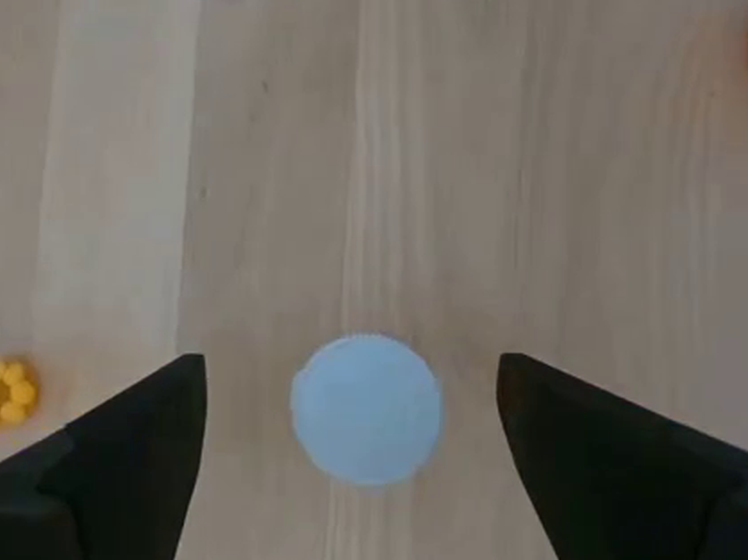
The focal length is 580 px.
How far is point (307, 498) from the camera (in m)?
0.159
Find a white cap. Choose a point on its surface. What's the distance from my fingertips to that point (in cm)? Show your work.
Where the fingertips would meet: pixel (356, 382), depth ≈ 11.0 cm
White cap: pixel (366, 411), depth ≈ 9.7 cm
Forward = object depth − fingertip depth = 9.7 − 11.0 = -1.3 cm
Right of the fingertips ≈ 0.1 cm
Down from the fingertips ≈ 0.3 cm
Distance = √(forward² + right² + down²) = √((-1.3)² + 0.1² + 0.3²) = 1.3 cm
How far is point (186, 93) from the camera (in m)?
0.170
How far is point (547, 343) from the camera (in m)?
0.151
